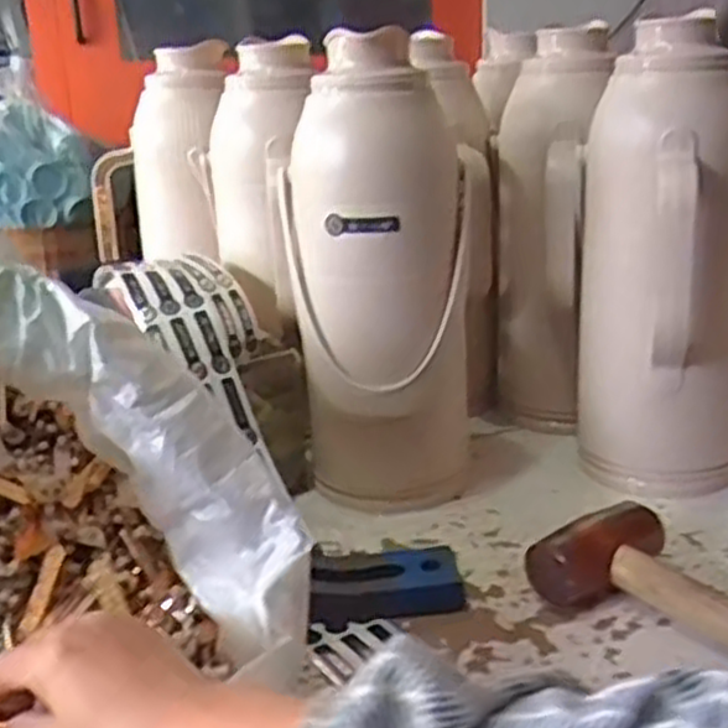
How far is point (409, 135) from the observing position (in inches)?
26.57

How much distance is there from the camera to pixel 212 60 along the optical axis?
943 mm

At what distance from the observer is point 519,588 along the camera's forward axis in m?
0.614

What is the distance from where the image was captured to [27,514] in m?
0.547

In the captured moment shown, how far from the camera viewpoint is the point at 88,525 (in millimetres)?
541

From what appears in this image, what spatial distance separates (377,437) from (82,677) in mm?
370

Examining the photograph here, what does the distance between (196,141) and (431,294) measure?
0.342 m

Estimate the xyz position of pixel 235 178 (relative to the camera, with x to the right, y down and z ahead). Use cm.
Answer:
(-11.5, -16.6, 82.0)

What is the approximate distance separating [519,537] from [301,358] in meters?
0.226

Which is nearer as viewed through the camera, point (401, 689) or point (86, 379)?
point (401, 689)

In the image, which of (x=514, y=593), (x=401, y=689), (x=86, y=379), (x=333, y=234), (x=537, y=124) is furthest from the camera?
(x=537, y=124)

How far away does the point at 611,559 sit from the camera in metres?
0.583

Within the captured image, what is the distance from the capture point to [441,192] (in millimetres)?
682

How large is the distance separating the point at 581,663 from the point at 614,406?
0.798ft

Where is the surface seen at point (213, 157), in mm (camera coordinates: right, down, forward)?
(-137, -188, 837)

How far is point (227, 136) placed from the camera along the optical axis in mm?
814

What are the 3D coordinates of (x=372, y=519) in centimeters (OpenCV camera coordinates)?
(0.7, 12.5, 73.0)

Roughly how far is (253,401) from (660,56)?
410 mm

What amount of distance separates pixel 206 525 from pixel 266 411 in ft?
0.801

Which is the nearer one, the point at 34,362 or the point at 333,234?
the point at 34,362

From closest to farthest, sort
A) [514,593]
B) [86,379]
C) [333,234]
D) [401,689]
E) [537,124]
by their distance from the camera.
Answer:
[401,689]
[86,379]
[514,593]
[333,234]
[537,124]

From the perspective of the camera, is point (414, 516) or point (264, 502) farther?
point (414, 516)

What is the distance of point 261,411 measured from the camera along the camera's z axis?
731 mm
